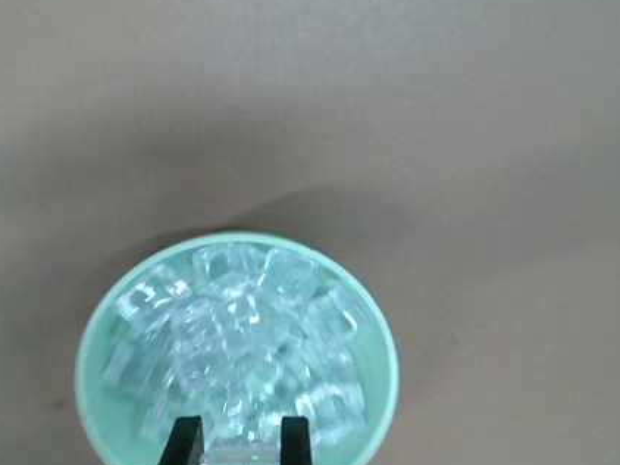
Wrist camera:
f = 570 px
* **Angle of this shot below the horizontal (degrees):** 73°
